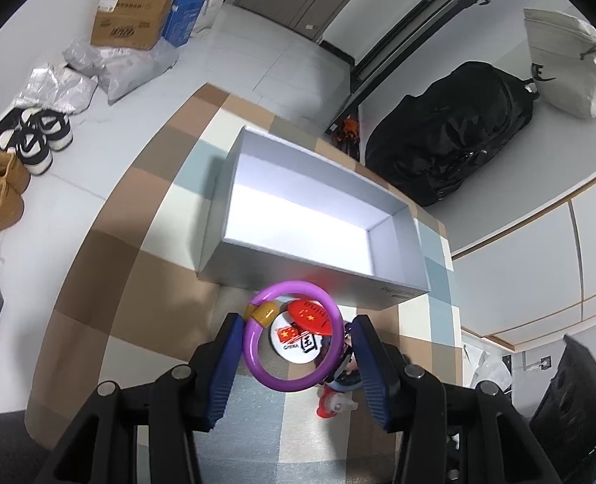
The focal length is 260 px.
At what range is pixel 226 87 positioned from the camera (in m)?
0.95

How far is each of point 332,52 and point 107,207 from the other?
2.48m

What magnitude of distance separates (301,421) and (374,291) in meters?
0.11

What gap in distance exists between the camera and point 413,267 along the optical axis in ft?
0.75

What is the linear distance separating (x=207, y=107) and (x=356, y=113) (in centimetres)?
127.3

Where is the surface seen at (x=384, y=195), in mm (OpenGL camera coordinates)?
(83, 45, -243)

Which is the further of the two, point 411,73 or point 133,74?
point 411,73

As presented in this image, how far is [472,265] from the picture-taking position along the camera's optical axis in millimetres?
531

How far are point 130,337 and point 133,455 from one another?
0.338 ft

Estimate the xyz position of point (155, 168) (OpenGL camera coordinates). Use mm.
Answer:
(-117, 62, -189)

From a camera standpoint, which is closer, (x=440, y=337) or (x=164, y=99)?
(x=440, y=337)

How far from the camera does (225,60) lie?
3.453 feet

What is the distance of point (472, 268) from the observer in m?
0.54

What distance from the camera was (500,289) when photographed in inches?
23.52

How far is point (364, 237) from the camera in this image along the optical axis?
288 mm

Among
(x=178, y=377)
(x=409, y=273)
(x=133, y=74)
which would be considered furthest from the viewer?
(x=133, y=74)

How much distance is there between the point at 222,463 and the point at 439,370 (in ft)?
0.87

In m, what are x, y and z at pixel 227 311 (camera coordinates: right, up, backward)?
(-0.049, -0.048, -0.175)

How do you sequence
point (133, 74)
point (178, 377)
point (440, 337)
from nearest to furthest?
point (178, 377)
point (440, 337)
point (133, 74)

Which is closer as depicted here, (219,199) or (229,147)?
(219,199)

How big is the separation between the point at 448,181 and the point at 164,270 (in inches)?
21.73

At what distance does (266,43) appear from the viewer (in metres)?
1.37

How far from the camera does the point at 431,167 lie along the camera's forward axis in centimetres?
50.0
